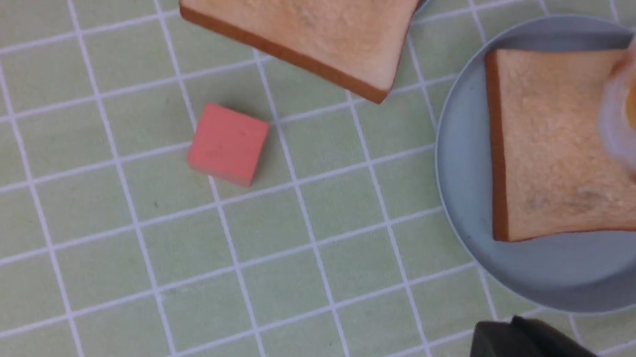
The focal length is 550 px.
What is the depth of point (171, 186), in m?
0.323
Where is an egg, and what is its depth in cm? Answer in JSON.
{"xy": [624, 128], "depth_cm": 30.8}
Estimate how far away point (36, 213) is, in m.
0.312
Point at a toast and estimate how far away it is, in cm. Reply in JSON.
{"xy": [568, 190], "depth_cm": 33.4}
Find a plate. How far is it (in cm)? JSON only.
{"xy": [583, 272], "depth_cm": 35.3}
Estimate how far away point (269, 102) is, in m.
0.335
